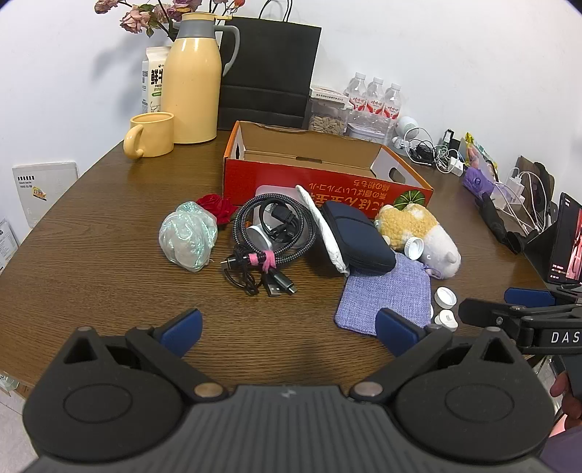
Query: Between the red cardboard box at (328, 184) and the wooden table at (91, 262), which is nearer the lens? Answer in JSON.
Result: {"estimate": "wooden table"}
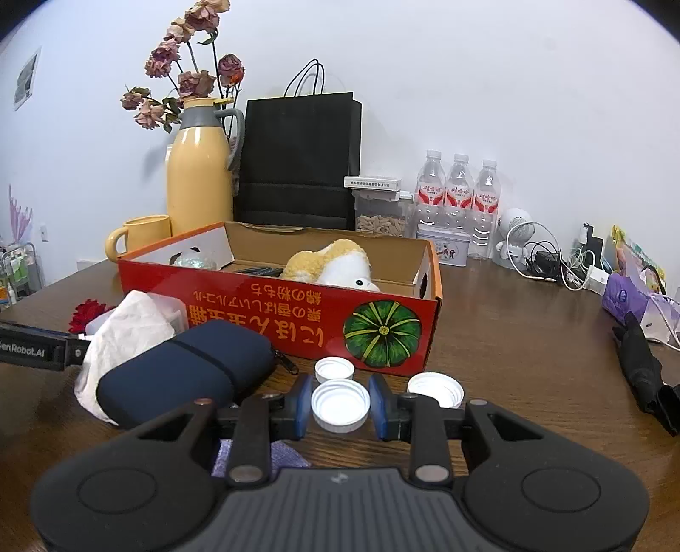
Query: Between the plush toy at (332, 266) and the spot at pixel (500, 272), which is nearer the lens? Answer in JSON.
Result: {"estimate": "plush toy at (332, 266)"}
